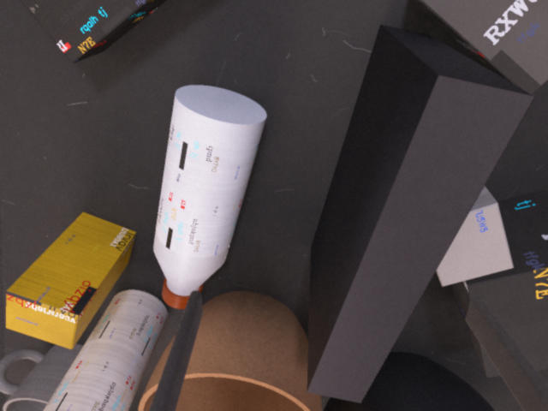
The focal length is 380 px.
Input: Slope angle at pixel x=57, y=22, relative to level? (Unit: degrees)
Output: 0
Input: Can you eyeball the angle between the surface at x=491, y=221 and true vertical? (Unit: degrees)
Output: 90
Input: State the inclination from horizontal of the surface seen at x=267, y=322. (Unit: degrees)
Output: 78
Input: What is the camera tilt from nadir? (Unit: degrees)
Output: 32
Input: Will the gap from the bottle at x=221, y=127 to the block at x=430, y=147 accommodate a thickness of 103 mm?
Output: no
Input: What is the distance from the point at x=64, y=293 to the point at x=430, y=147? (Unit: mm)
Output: 232
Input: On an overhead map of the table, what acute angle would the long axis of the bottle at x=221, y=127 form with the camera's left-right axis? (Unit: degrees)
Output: 74
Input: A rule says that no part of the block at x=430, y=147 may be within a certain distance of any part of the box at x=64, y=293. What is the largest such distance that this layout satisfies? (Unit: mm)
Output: 142
